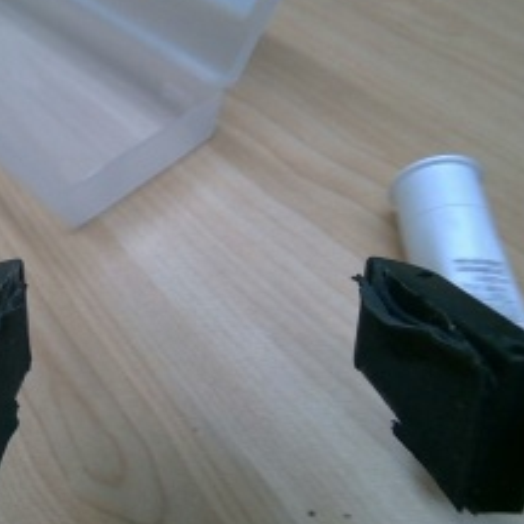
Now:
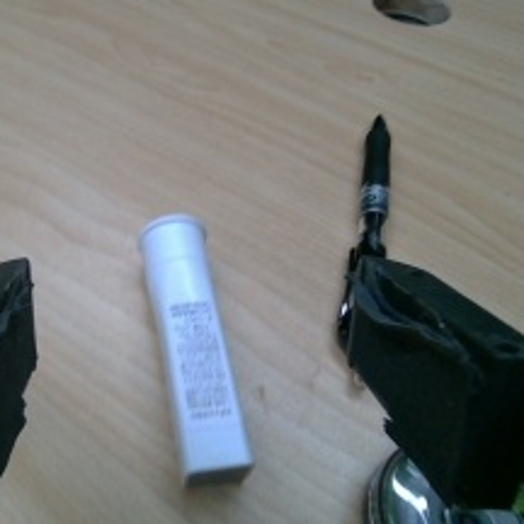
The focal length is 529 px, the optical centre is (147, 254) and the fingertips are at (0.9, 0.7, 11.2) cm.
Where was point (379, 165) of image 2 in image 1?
out of view
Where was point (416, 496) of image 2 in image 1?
out of view
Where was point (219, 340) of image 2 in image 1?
[521, 308]
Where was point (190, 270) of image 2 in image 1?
[471, 220]
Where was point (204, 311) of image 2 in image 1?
[498, 271]
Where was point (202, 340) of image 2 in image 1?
[500, 305]
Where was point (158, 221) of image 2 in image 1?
[426, 161]
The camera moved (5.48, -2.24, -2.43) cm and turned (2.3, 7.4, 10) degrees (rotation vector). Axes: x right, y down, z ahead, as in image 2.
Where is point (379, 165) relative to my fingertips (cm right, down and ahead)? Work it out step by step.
In image 1: out of view, so can't triangulate
Depth ≈ 23.6 cm
Right of the camera = (x − centre x) × depth / focal length = (379 − 147) × 23.6 / 529 = 10.4 cm
Down from the camera = (y − centre y) × depth / focal length = (165 − 254) × 23.6 / 529 = -4.0 cm
From the fingertips = (right, down, depth) − fingertips = (10.4, -4.0, 23.6) − (0.9, 0.7, 11.2) = (9.5, -4.7, 12.4) cm
Is that point where the fingertips would close? no
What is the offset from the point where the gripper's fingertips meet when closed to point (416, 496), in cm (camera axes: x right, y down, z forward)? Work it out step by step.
In image 1: out of view, so can't triangulate
Depth ≈ 14.7 cm
Right of the camera = (x − centre x) × depth / focal length = (416 − 147) × 14.7 / 529 = 7.5 cm
Down from the camera = (y − centre y) × depth / focal length = (496 − 254) × 14.7 / 529 = 6.7 cm
From the fingertips = (right, down, depth) − fingertips = (7.5, 6.7, 14.7) − (0.9, 0.7, 11.2) = (6.6, 6.0, 3.5) cm
Is that point where the fingertips would close? no
